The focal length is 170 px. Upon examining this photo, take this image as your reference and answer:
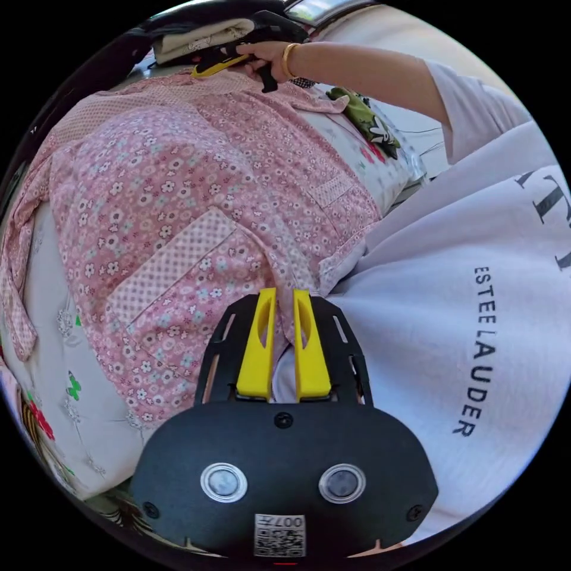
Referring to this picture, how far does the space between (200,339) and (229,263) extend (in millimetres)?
83

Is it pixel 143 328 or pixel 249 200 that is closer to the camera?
pixel 143 328

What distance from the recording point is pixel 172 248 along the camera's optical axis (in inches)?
5.68

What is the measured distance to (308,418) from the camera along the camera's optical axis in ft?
0.15

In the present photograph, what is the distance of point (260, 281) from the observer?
184mm

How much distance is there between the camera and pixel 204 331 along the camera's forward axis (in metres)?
0.15

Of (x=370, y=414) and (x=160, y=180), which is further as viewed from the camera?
(x=160, y=180)

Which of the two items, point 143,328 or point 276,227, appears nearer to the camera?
point 143,328

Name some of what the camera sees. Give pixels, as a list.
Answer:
- grey flowered bed cover [66, 356]
- pink floral jacket [179, 195]

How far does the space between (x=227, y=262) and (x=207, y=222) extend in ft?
0.17

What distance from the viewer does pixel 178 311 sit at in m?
0.14

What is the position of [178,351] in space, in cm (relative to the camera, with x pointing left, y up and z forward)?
(10.6, -5.9, 13.7)

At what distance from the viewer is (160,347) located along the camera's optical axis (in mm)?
128

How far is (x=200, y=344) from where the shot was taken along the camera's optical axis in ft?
0.49

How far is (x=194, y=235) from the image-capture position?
0.16 metres

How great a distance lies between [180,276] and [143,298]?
0.143 feet

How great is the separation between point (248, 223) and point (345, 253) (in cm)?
17.3

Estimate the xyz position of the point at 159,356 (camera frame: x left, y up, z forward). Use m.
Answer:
(0.124, -0.063, 0.127)
